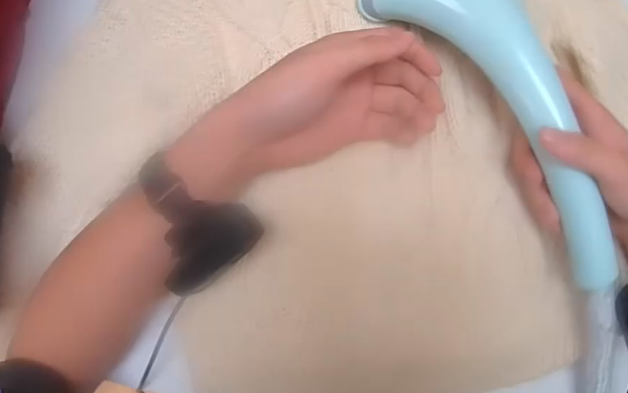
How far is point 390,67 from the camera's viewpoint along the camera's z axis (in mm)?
316

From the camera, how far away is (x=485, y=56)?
0.27 meters

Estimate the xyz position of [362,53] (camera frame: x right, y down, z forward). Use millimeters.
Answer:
(31, -90, 264)

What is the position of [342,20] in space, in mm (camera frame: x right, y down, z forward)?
(24, -143, 336)

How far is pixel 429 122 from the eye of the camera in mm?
295

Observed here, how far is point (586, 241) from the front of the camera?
0.26m

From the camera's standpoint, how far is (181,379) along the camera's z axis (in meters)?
0.32

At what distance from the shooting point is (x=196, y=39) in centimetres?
32.6

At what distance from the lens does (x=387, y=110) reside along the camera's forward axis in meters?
0.32

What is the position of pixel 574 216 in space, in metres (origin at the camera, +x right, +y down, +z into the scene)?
(0.178, 0.011, 0.262)

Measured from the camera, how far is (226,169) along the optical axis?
27.9cm

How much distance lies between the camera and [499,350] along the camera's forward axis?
0.31m
